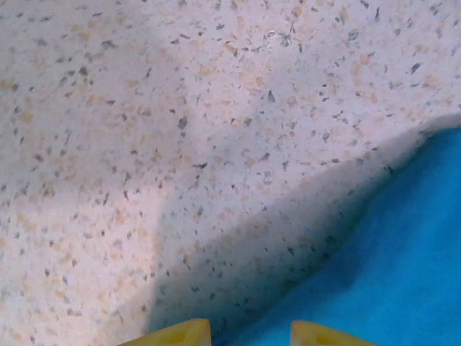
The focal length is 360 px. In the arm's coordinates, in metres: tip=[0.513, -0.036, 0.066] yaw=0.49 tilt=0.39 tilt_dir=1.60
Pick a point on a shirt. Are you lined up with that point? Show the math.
Shirt: at (450, 254)
Where the gripper would land: (226, 278)
Gap right in the image ≈ 0.092 m
Gap up in the image ≈ 0.007 m
Image right, in the arm's axes = (cos(yaw), sin(yaw)) = (cos(0.49), sin(0.49)) = (0.882, 0.471)
Image up, in the arm's axes = (-sin(yaw), cos(yaw)) = (-0.471, 0.882)
Move = gap right × image right + gap up × image up = 0.092 × (0.882, 0.471) + 0.007 × (-0.471, 0.882) = (0.078, 0.050) m
New position = tip + move = (0.513, -0.036) + (0.078, 0.050) = (0.591, 0.014) m
Distance to move = √(0.078² + 0.050²) = 0.093 m
Lined up (within 0.02 m)? 0.093 ≥ 0.02, so no
